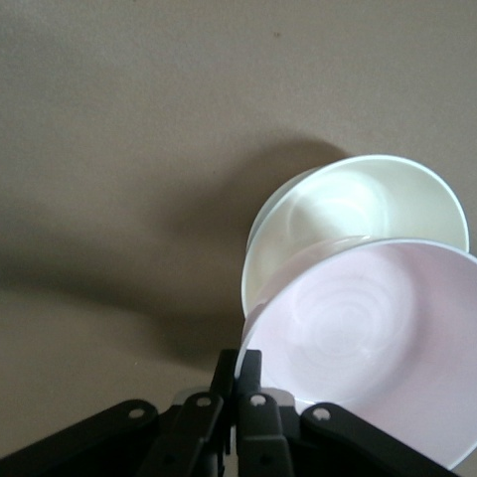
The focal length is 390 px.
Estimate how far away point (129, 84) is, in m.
0.17
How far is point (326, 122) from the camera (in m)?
0.20
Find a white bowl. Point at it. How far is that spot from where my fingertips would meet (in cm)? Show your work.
Where the fingertips would meet: pixel (240, 388), depth ~ 16.4 cm
White bowl: pixel (373, 196), depth ~ 20.8 cm
Forward = object depth - fingertip depth = 20.8 - 16.4 = 4.4 cm
Right of the fingertips ~ 6.9 cm
Down from the fingertips ~ -8.7 cm
Distance = sqrt(forward**2 + right**2 + down**2) = sqrt(4.4**2 + 6.9**2 + (-8.7)**2) = 11.9 cm
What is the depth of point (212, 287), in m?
0.21
